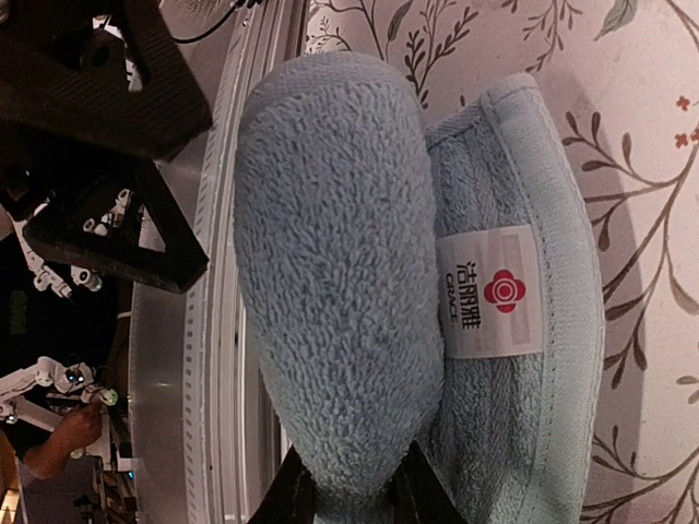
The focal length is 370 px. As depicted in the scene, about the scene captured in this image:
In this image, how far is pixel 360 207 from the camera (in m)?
0.072

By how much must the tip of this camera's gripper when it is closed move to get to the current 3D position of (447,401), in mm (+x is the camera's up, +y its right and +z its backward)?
(14, 25, -1)

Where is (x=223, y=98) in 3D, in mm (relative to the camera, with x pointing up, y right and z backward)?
(165, -131, -343)

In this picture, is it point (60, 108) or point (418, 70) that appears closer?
point (60, 108)

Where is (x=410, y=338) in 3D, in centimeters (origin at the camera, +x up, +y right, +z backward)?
(-1.6, 1.2, -7.4)

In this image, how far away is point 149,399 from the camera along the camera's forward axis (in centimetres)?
41.4

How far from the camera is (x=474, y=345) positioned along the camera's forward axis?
91 mm

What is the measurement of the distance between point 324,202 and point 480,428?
0.069 m

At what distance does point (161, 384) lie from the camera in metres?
0.364

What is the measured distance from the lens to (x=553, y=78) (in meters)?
0.091

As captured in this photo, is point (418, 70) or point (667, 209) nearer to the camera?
point (667, 209)

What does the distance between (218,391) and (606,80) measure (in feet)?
0.863

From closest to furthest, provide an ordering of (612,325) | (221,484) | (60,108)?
(60,108)
(612,325)
(221,484)

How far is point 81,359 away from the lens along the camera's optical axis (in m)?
0.737

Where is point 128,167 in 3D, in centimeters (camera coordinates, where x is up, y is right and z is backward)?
(3.8, -9.1, -13.1)

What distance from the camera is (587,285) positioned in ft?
0.241

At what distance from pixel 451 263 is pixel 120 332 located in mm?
986

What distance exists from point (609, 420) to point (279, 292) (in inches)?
3.22

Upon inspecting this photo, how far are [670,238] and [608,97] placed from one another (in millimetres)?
41

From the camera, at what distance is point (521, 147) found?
0.087 m

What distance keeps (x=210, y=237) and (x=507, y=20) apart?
254mm

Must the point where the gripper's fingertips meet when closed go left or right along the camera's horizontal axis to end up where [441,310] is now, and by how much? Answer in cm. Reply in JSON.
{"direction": "right", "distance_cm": 2.3}

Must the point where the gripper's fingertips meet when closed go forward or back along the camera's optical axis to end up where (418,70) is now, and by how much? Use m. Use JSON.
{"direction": "forward", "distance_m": 0.042}

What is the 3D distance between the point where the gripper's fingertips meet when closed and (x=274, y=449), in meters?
0.133

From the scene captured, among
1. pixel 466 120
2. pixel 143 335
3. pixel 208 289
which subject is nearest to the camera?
pixel 466 120

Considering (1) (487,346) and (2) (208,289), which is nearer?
(1) (487,346)

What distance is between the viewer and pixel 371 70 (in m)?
0.079
